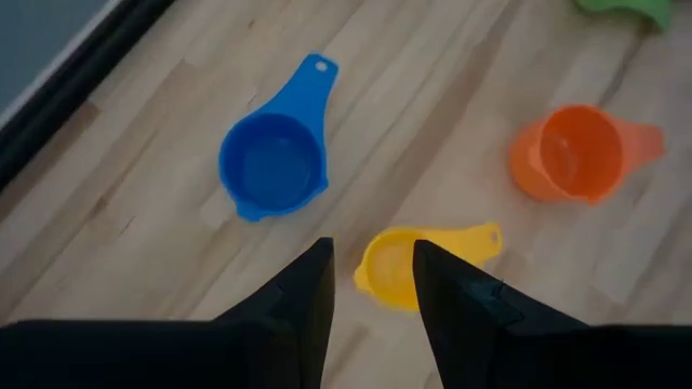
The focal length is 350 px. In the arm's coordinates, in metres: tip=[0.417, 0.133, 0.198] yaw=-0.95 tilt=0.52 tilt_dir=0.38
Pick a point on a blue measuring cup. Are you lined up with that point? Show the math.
Blue measuring cup: pixel (273, 156)
Going straight down, the gripper lands at: (329, 255)
Offset right in the image ≈ -0.052 m
Offset up in the image ≈ 0.087 m
Image right, in the arm's axes = (cos(yaw), sin(yaw)) = (cos(-0.95), sin(-0.95)) = (0.582, -0.813)
Image up, in the arm's axes = (-sin(yaw), cos(yaw)) = (0.813, 0.582)
Move = offset right × image right + offset up × image up = -0.052 × (0.582, -0.813) + 0.087 × (0.813, 0.582) = (0.040, 0.093) m
Goal = tip + move = (0.417, 0.133) + (0.040, 0.093) = (0.457, 0.226) m
Distance to move = √(0.040² + 0.093²) = 0.101 m
Lined up (within 0.02 m)? 0.101 ≥ 0.02, so no
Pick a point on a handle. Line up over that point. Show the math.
Handle: pixel (298, 102)
Going straight down, the gripper lands at: (329, 255)
Offset right in the image ≈ -0.029 m
Offset up in the image ≈ 0.119 m
Image right, in the arm's axes = (cos(yaw), sin(yaw)) = (cos(-0.95), sin(-0.95)) = (0.582, -0.813)
Image up, in the arm's axes = (-sin(yaw), cos(yaw)) = (0.813, 0.582)
Move = offset right × image right + offset up × image up = -0.029 × (0.582, -0.813) + 0.119 × (0.813, 0.582) = (0.080, 0.093) m
Goal = tip + move = (0.417, 0.133) + (0.080, 0.093) = (0.497, 0.226) m
Distance to move = √(0.080² + 0.093²) = 0.123 m
Lined up to begin with (within 0.02 m)? 0.123 ≥ 0.02, so no
